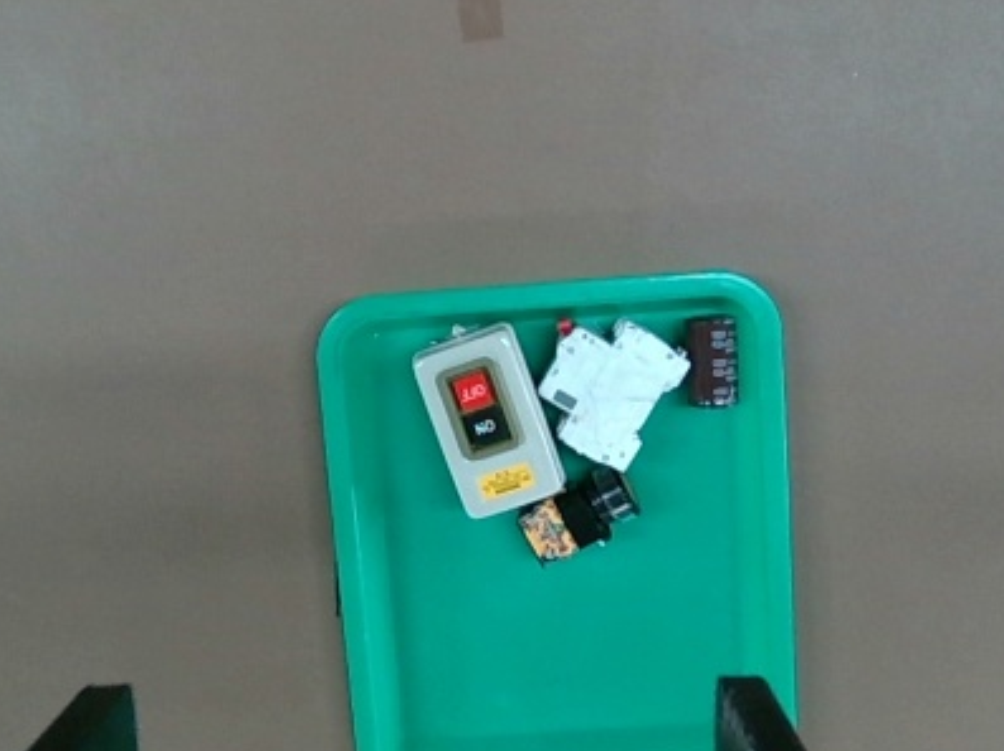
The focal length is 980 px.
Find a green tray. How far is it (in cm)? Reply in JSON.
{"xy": [527, 696], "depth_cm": 60.9}
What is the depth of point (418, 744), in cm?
61.6
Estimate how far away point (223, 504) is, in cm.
60.1
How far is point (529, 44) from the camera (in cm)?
55.6
